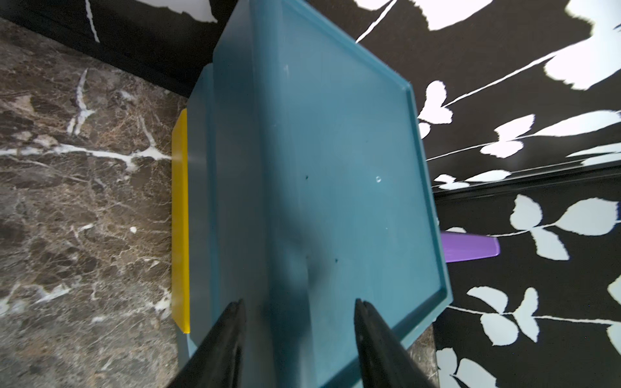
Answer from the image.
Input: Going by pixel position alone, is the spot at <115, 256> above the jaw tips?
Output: yes
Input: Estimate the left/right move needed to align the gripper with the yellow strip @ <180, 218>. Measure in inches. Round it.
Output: 5 in to the left
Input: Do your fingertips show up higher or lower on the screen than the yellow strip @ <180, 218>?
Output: lower
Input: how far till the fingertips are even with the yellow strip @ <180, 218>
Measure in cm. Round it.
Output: 12 cm
